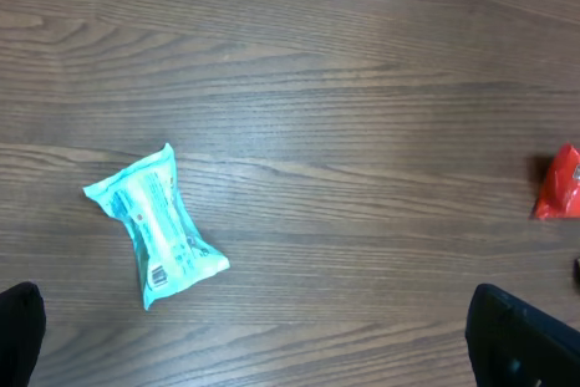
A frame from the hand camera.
Horizontally speaking, is the pale green wipes packet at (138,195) right of the tool tip? no
I want to know how far the pale green wipes packet is from the camera. A rough figure will do. Don't use digits. three hundred fifty millimetres
